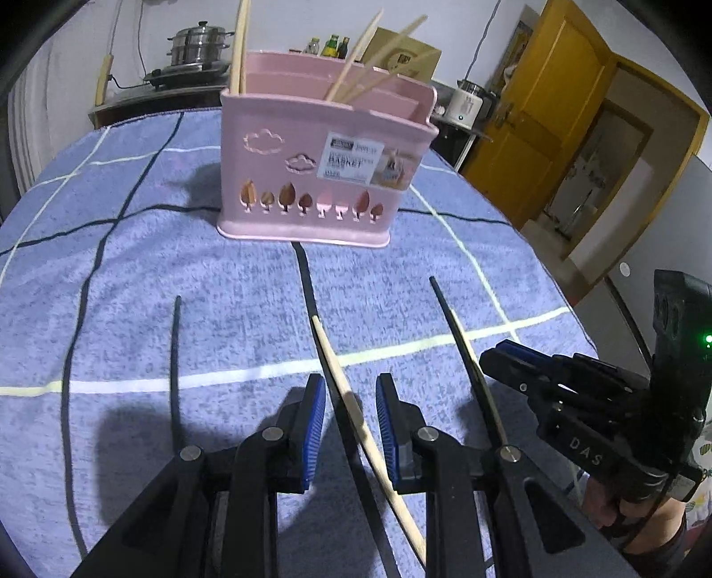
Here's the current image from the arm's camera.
Compared to pixel (224, 479), how much farther from the lens is pixel (556, 192) in m? Reply in plain English.

The front-to-back separation from pixel (224, 479) back to pixel (556, 192) is 2.413 metres.

Is it more than 0.4 metres from the camera to pixel (408, 101)?

no

How far do you reckon pixel (408, 490) is from pixel (224, 479) in m? Reply in plain English.

The estimated distance from pixel (224, 479) to pixel (408, 490) is 0.053 metres.

